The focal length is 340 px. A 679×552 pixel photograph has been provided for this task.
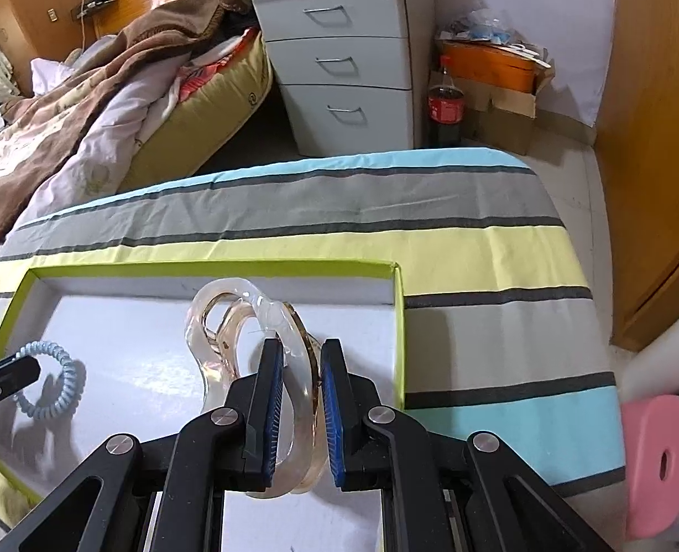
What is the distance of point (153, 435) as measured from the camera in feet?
0.476

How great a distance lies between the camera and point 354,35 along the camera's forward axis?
2.142ft

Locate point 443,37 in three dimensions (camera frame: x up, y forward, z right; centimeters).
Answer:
(71.7, 82.0, 34.4)

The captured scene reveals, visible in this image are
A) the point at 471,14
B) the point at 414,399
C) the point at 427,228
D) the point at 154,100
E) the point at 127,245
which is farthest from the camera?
the point at 471,14

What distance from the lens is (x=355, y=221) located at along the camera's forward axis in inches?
8.28

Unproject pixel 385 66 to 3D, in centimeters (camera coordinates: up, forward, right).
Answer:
(49.9, 70.4, 12.4)

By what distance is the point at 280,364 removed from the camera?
0.329ft

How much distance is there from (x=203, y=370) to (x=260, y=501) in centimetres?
6.8

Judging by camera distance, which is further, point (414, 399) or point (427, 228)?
point (427, 228)

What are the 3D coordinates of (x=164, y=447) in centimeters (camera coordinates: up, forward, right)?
(-4.0, 6.4, -3.9)

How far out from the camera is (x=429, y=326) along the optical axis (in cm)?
16.6

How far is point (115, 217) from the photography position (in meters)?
0.253

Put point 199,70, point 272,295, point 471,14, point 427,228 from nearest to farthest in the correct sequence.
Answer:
1. point 272,295
2. point 427,228
3. point 199,70
4. point 471,14

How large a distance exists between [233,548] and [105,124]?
27.76 inches

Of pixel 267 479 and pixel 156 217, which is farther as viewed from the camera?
pixel 156 217

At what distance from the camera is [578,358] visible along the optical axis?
0.466ft

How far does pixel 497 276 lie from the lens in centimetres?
17.6

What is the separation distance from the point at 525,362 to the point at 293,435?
116 millimetres

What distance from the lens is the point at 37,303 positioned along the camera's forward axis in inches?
7.65

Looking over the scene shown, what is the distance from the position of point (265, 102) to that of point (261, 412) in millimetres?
1068

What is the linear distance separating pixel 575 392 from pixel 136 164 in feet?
2.503

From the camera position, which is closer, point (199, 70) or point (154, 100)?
point (154, 100)

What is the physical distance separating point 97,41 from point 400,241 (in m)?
2.080
